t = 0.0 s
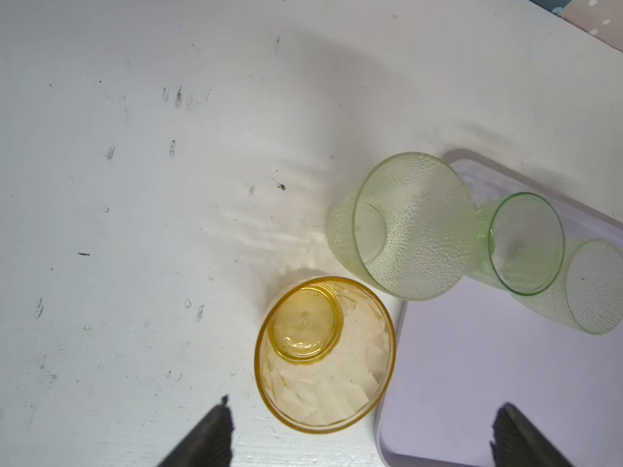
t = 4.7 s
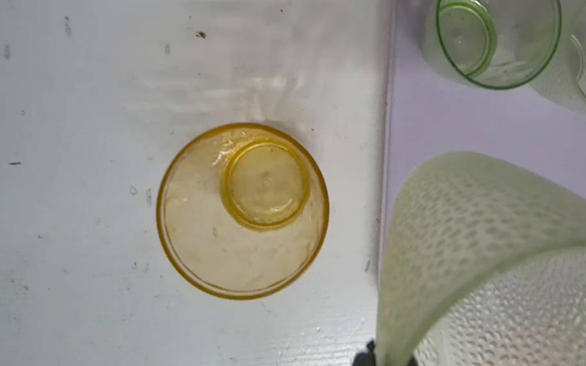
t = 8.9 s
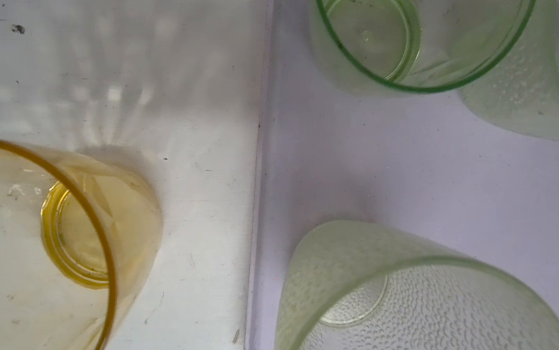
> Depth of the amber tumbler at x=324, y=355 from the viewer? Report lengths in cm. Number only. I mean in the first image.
28.5
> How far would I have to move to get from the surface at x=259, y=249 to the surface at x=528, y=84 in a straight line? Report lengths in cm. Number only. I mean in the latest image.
13.8
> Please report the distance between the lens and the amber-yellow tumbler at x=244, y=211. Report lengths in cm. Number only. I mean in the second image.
31.6
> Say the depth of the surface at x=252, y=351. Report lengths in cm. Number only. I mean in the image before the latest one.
33.5
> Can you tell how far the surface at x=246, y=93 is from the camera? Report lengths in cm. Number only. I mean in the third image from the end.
28.6
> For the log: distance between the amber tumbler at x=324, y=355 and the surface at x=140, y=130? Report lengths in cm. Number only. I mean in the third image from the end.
21.4
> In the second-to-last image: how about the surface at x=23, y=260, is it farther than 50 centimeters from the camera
No.
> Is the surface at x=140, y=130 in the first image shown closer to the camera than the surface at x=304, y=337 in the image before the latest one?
Yes.
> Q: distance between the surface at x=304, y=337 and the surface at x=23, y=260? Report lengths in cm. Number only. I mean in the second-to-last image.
19.3
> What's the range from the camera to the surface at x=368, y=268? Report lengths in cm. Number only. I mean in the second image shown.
32.0
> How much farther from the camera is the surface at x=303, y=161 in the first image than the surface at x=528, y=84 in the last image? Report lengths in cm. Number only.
16.4
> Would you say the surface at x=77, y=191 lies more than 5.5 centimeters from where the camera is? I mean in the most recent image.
Yes.
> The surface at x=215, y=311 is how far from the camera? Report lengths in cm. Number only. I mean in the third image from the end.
27.8
